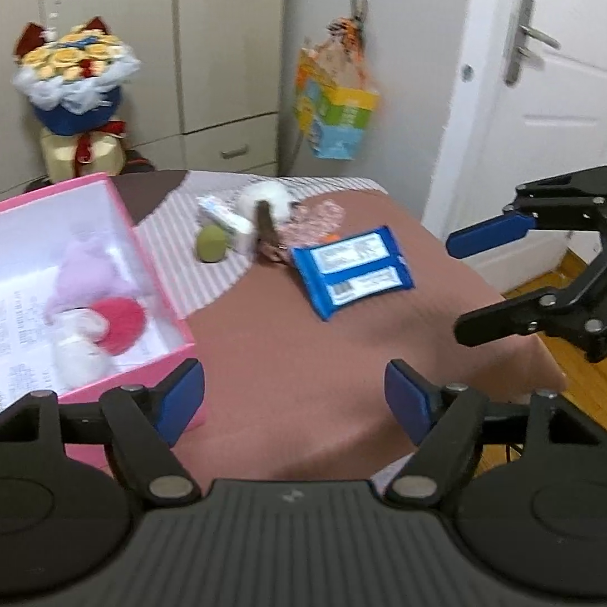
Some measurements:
Query: If you listed the objects in the order a Hebrew reader scans a line, which comes first, the white plush at 80,349 or the green ball?
Result: The green ball.
Query: If a pointer moved straight across the picture from left to right, would it pass the white-and-brown plush at 269,201 before the white plush at 80,349?
Result: No.
Query: If a depth map placed the white-and-brown plush at 269,201 at the distance where the white plush at 80,349 really is, would the mapped distance for the white-and-brown plush at 269,201 be too high or too low?
Result: Too low.
Query: If the blue wipes pack were turned to face away from the lilac plush at 84,274, which way would it face in the image, right or left?
Result: Right.
Query: Which direction would be a mistaken instruction for sliding from the white-and-brown plush at 269,201 over to the lilac plush at 84,274 in this image, right or left?
Result: Right.
